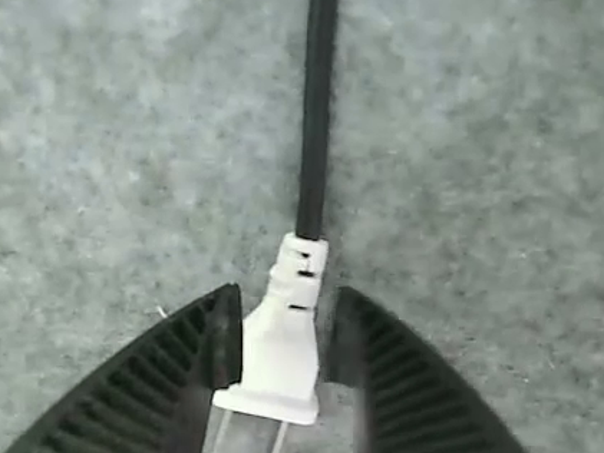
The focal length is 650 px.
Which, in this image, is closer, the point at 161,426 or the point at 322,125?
the point at 161,426

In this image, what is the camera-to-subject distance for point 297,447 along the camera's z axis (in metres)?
0.155

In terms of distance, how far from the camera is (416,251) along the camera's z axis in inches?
5.61

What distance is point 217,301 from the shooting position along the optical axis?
0.398ft

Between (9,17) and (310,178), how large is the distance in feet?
0.216

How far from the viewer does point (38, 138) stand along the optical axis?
12.9 centimetres

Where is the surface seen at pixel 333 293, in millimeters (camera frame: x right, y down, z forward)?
(7, 15, 144)

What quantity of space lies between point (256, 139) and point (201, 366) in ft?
0.156

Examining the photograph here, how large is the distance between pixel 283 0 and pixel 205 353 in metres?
0.068

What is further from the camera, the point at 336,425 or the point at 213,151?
the point at 336,425

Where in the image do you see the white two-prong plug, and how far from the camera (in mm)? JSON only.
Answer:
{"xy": [281, 363], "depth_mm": 141}

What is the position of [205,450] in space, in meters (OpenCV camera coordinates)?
(-0.023, 0.053, 0.154)

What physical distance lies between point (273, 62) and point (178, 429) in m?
0.072

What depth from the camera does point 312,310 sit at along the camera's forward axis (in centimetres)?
13.8

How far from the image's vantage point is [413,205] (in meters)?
0.139

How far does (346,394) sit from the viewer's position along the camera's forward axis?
0.151 metres

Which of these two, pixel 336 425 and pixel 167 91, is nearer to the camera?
pixel 167 91

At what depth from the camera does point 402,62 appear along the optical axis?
0.426 feet
